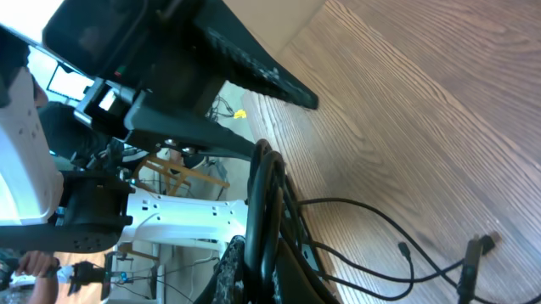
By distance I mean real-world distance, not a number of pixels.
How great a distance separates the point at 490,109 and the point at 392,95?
0.17 meters

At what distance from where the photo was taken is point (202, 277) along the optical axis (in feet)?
6.73

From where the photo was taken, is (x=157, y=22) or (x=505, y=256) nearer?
(x=157, y=22)

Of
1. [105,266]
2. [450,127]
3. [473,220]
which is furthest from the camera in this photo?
[105,266]

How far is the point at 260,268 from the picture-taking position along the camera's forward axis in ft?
0.24

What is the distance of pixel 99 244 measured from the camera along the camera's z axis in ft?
1.16

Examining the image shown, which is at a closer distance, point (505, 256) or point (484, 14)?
point (505, 256)

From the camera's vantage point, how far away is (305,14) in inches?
32.67

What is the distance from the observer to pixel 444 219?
419mm

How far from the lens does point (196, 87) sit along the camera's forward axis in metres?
0.17

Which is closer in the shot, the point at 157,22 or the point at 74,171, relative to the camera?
the point at 157,22

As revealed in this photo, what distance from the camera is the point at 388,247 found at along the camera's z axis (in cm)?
46.2

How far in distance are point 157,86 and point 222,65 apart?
0.04 m

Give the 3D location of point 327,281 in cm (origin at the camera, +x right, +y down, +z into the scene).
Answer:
(10.7, 24.3, 51.8)

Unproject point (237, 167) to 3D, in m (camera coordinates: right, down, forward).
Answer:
(-0.267, 0.126, 2.220)

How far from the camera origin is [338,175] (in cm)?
58.0

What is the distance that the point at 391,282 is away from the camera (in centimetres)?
44.2

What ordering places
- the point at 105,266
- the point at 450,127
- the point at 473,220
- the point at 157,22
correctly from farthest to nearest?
the point at 105,266 → the point at 450,127 → the point at 473,220 → the point at 157,22

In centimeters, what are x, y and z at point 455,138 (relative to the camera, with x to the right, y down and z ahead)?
(30.0, -2.1, 44.5)

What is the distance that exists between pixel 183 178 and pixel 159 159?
24.4 centimetres

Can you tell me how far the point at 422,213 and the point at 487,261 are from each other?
100mm

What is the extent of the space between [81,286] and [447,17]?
1.55 metres

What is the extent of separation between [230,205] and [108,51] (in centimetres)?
37.9
